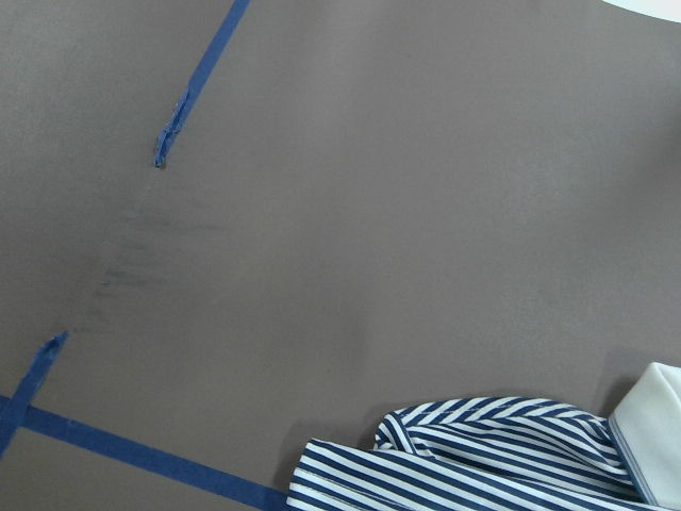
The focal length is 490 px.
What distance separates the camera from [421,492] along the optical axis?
0.23 meters

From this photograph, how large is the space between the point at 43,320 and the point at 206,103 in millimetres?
154

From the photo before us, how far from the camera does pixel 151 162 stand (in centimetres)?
28.6

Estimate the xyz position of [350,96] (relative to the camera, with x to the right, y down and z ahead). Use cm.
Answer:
(0.6, -10.5, 32.0)

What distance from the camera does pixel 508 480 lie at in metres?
0.24

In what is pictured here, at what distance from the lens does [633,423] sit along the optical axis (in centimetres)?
25.1

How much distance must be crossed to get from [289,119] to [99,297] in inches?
5.93

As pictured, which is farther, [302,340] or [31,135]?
[31,135]

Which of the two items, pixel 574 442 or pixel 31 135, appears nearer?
pixel 574 442

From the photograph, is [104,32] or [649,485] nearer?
[649,485]

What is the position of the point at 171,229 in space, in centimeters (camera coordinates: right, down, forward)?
(-9.3, -1.6, 27.3)

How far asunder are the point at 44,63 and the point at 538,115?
1.041 feet

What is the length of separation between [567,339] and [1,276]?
0.30 m

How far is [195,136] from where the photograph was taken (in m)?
0.30

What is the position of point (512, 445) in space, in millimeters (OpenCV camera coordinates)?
(86, 94, 249)

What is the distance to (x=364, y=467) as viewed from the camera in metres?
0.23

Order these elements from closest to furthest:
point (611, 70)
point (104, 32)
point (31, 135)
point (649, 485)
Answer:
point (649, 485) → point (31, 135) → point (104, 32) → point (611, 70)

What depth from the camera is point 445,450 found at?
9.55 inches

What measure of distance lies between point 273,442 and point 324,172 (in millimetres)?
153

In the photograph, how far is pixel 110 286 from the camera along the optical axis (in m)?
0.26

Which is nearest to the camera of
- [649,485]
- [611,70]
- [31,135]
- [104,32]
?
[649,485]

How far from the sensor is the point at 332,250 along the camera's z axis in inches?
11.00

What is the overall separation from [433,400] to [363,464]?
5.0 centimetres
